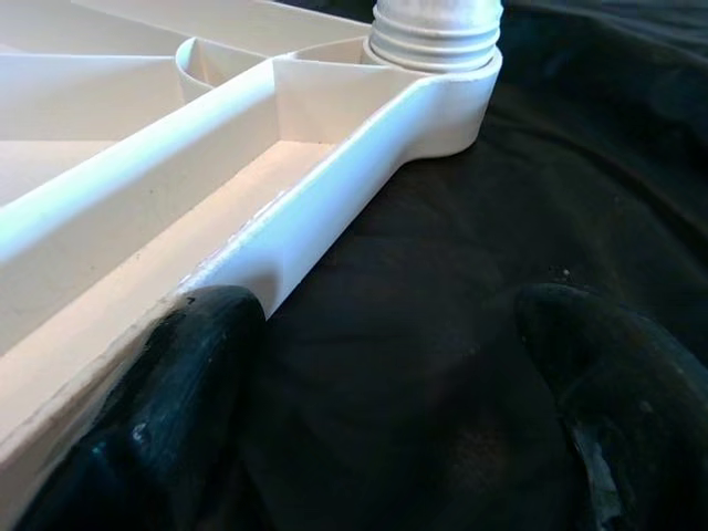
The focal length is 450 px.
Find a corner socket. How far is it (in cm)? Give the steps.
Position in the image: (437, 66)
Opposite edges: (370, 36), (498, 36)
Span in the image = 498 − 370 = 128 px
Actual span ≈ 4.7 cm
Depth = focal length × actual span / span in the image = 450 × 4.7 / 128 = 16.5 cm
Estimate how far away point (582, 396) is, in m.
0.07
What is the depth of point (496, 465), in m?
0.09
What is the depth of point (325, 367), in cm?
10.8
